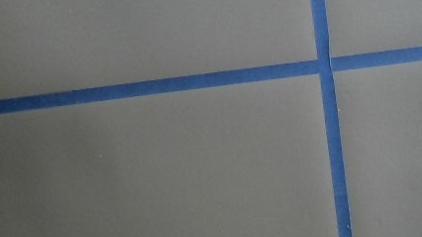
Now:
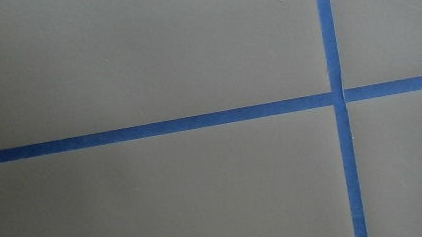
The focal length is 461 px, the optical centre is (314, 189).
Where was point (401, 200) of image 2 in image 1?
[386, 178]
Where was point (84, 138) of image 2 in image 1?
[42, 97]
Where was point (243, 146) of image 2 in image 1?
[219, 113]
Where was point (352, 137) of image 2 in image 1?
[337, 109]
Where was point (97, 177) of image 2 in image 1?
[56, 142]
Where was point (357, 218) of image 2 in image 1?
[339, 196]
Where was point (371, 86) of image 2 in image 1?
[360, 56]
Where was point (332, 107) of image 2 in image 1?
[317, 76]
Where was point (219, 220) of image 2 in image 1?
[191, 193]
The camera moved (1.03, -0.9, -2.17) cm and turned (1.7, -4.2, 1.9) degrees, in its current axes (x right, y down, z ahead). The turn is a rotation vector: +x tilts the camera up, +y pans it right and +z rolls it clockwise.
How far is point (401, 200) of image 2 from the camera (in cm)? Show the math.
Match in image 1: (386, 178)
Lens distortion: small
Corrected for the turn = (386, 178) rotated by (-1.7, 4.2, -1.9) degrees = (421, 189)
Parallax in x = 421 - 401 = 20 px
Pixels from centre = 421 - 314 = 107 px
Depth = (focal length * move right - pixels from centre * move ahead) / parallax = (461 * 1.03 - 107 * (-2.17)) / 20 = (474.83 - (-232.19)) / 20 = 707.02 / 20 = 35.4 cm
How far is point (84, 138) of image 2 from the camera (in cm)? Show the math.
Match in image 1: (42, 97)
Lens distortion: small
Corrected for the turn = (42, 97) rotated by (-1.7, 4.2, -1.9) degrees = (84, 123)
Parallax in y = 123 - 138 = -15 px
Pixels from centre = 123 - 189 = -66 px
Depth = (focal length * move down - pixels from centre * move ahead) / parallax = (461 * (-0.9) - (-66) * (-2.17)) / (-15) = (-414.9 - 143.22) / (-15) = -558.12 / (-15) = 37.2 cm
